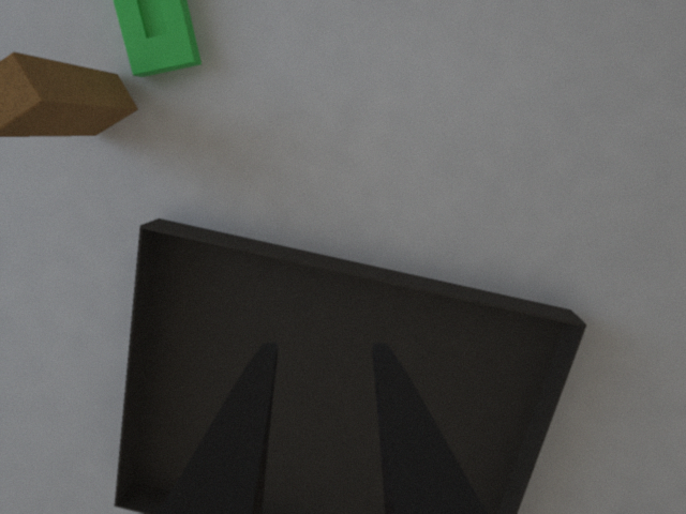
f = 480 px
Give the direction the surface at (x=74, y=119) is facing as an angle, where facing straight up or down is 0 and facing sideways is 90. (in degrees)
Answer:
About 90°
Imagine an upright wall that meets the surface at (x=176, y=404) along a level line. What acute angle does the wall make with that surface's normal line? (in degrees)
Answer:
About 0°
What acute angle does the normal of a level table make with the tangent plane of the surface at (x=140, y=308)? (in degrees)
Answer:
About 0°
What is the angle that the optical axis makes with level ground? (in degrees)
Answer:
About 75°
